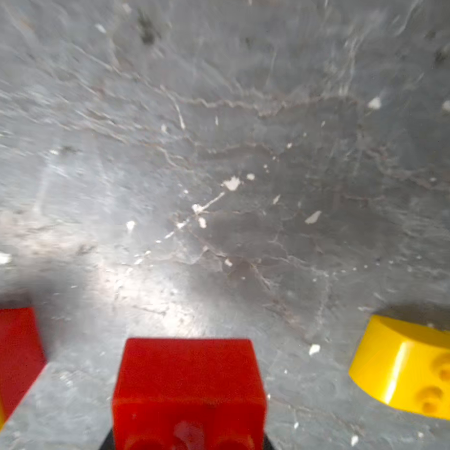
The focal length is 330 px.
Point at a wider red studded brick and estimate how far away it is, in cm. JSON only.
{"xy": [189, 397], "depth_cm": 6.6}
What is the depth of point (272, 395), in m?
0.170
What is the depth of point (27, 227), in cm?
14.9
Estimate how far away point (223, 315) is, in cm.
15.7
